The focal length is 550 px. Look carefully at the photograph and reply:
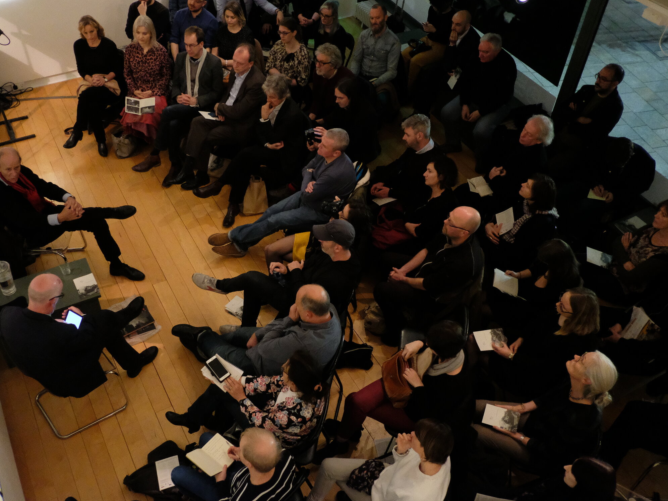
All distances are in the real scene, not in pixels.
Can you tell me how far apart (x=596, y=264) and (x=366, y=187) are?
206cm

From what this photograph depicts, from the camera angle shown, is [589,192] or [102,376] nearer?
[102,376]

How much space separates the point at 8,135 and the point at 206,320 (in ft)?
12.4

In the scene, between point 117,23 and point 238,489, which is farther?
point 117,23

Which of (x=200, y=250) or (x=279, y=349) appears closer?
(x=279, y=349)

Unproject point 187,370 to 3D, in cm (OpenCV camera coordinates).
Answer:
(-117, 96, 439)

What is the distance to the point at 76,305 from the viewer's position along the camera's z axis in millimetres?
4118

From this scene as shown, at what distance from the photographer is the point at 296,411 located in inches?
127

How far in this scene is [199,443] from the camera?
354 cm

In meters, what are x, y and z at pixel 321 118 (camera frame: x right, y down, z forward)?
(-0.14, -1.47, 6.19)

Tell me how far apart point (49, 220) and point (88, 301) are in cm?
91

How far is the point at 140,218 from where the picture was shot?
18.5 feet

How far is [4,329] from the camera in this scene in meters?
3.31

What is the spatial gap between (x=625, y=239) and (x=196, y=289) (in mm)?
3706

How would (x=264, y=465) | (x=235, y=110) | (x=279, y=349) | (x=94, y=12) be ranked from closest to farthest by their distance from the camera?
1. (x=264, y=465)
2. (x=279, y=349)
3. (x=235, y=110)
4. (x=94, y=12)

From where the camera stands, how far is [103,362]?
436cm

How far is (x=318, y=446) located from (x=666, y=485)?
244 centimetres

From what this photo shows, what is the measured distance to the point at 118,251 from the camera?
4.92m

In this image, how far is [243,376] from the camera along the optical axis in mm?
3701

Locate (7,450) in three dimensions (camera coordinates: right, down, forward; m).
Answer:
(-2.14, 1.31, 3.50)

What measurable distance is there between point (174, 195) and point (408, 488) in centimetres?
413

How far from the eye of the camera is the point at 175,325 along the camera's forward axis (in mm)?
4554

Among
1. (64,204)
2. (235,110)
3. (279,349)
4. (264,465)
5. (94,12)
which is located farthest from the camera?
(94,12)
